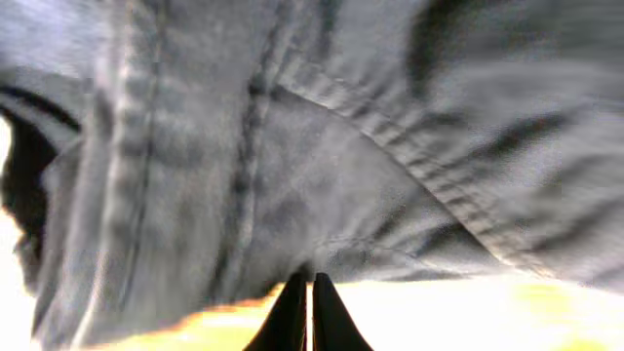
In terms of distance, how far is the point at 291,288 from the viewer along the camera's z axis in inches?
3.18

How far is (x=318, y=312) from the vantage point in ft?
0.227

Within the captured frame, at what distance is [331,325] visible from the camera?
0.063 metres

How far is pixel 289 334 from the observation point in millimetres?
60
